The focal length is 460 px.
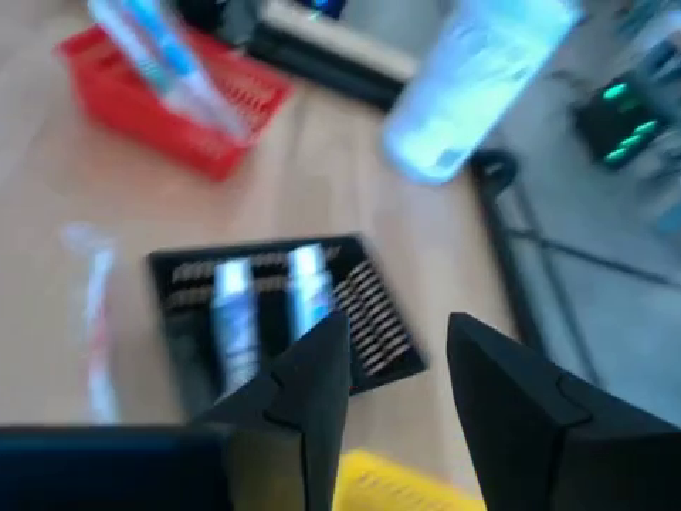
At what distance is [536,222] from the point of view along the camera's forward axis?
2.295 meters

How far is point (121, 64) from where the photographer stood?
382mm

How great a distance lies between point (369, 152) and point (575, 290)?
6.207 ft

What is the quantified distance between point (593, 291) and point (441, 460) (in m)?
2.128

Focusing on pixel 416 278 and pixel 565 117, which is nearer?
pixel 416 278

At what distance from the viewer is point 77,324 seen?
0.280m

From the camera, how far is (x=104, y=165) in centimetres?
35.8

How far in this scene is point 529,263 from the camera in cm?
204.5

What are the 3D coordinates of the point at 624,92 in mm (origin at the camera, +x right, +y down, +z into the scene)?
(1958, -1118, 3050)

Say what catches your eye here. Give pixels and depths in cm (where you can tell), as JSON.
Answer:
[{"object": "black basket", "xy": [284, 318]}, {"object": "red basket", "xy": [144, 122], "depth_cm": 36.5}, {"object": "white tub", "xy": [477, 70], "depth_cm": 43.1}]

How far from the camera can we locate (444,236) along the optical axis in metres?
0.483

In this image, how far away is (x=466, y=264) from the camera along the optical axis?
0.467 m

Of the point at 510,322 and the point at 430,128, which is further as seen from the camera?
the point at 430,128

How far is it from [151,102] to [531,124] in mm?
3163

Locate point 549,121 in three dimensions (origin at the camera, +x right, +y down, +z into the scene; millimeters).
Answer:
(1509, -966, 3230)

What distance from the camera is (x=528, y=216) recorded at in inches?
90.59

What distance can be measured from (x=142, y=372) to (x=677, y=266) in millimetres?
3205

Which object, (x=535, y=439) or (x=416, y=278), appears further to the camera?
(x=416, y=278)
